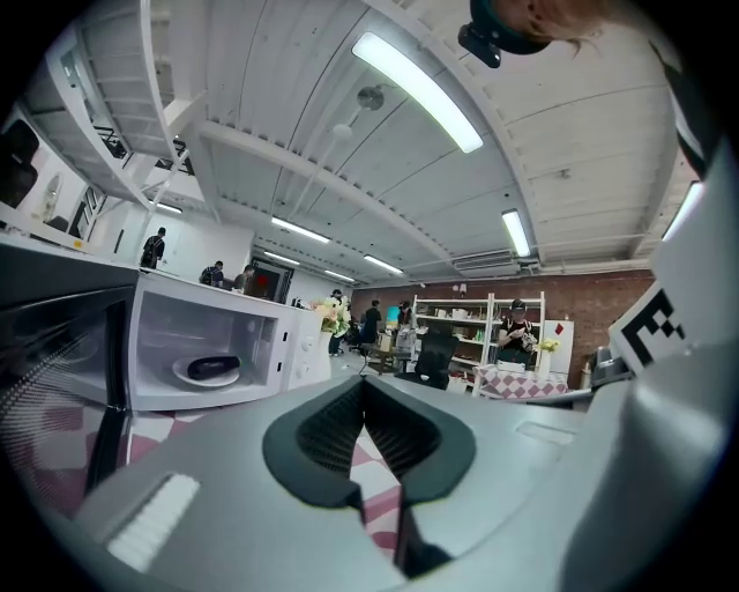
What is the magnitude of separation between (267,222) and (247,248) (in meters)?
0.861

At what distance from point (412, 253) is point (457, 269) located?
1.142m

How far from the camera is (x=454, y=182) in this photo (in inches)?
73.40

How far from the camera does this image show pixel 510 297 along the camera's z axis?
3060mm

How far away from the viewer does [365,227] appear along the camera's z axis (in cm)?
342.0

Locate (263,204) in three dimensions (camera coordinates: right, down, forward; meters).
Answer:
(-2.092, -1.734, 3.037)

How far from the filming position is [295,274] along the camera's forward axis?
4.493 metres

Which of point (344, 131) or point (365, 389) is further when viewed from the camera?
point (344, 131)

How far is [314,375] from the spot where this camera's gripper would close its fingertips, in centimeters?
45.3

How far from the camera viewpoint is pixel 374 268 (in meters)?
4.915

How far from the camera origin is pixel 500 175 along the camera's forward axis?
151.4 cm

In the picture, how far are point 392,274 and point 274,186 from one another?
359.3 centimetres

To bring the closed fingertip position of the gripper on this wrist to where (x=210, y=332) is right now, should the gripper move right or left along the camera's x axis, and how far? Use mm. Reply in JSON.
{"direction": "left", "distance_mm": 507}

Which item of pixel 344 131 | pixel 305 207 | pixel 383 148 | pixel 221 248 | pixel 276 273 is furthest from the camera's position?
pixel 276 273

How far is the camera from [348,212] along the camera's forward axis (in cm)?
300.9

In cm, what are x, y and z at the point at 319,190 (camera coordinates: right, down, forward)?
(-75.0, -157.4, 249.8)

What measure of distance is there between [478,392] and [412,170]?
252.0 cm

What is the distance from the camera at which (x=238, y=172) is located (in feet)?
7.052

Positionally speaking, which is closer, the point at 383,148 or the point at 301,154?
the point at 383,148

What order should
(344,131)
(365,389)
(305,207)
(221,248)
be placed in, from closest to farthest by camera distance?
(365,389) < (344,131) < (305,207) < (221,248)

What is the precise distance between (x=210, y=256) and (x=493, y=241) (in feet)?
20.160

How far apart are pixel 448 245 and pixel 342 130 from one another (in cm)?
300.8

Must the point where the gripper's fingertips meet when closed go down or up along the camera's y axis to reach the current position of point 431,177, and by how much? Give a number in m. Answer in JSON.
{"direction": "up", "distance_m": 1.465}

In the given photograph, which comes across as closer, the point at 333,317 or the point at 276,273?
the point at 333,317

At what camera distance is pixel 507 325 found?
1.671m

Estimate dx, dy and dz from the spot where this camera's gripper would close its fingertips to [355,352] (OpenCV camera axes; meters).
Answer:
(-0.340, 1.780, 4.752)

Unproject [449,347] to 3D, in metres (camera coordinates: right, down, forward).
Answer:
(1.018, 0.715, 1.944)
